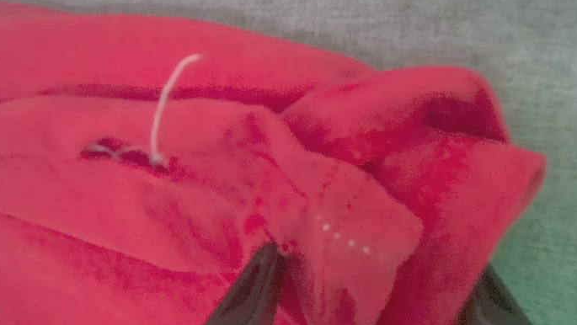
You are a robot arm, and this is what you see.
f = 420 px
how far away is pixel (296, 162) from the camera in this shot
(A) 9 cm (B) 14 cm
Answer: (A)
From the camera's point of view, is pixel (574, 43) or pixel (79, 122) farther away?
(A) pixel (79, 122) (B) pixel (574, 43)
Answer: (A)
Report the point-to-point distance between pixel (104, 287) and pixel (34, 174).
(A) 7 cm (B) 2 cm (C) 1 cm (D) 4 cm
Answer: (D)
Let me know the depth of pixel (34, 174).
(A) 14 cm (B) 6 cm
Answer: (A)
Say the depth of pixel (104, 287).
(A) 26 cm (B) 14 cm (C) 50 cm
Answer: (B)
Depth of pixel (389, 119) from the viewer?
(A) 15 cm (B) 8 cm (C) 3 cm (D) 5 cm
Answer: (B)
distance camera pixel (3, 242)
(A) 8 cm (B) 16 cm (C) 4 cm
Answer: (B)
